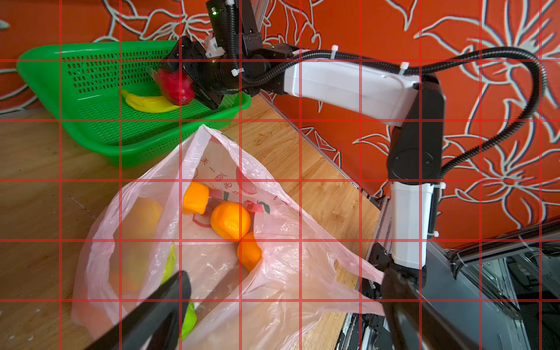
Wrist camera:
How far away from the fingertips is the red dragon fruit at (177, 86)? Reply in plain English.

The straight-line distance between the gripper tips and the red dragon fruit at (177, 86) is 43.1cm.

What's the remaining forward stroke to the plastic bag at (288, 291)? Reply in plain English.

Depth-wise, along the approach, the plastic bag at (288, 291) lies in front of the fingers by 14.1cm.

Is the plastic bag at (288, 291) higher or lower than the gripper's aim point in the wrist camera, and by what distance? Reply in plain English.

In the gripper's frame, the plastic bag at (288, 291) sits relative to its pointing line, up or down, at 22.3cm down.

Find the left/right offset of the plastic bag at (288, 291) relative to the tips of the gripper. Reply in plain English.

Centering the tool tip on the plastic bag at (288, 291) calls for a sideways translation of 0.9cm to the right.

